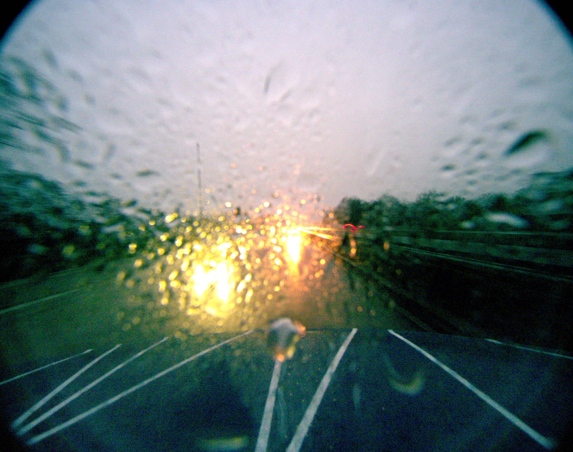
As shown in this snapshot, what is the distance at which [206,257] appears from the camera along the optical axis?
33.7ft

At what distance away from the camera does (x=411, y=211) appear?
217ft

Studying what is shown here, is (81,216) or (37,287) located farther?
(81,216)

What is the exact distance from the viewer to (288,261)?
9.35 meters

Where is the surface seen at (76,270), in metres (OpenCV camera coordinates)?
(-9.58, 1.90, 9.12)

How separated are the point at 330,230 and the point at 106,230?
140 ft

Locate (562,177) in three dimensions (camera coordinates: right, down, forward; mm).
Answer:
(20553, -3797, 15064)

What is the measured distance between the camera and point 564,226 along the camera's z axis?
68.8ft

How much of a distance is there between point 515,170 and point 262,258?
2085 centimetres

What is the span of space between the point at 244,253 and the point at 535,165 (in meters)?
22.4

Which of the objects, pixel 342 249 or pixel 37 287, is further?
pixel 342 249

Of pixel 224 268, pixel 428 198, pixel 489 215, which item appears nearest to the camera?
pixel 224 268

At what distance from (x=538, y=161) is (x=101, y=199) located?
164ft

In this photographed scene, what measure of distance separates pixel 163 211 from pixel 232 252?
161ft

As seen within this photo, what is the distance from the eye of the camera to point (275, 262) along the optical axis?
31.6ft

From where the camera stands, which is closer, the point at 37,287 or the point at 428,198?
the point at 37,287

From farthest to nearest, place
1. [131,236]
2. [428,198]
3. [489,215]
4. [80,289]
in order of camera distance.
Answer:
[428,198] > [131,236] > [489,215] > [80,289]

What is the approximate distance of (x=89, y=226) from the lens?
34.9m

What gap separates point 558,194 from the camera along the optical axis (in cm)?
1507

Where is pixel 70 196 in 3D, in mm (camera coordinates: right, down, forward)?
(-32728, -4810, 30306)

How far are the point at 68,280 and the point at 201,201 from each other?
2213cm

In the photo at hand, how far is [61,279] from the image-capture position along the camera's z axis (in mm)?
7525

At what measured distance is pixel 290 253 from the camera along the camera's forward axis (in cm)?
1253
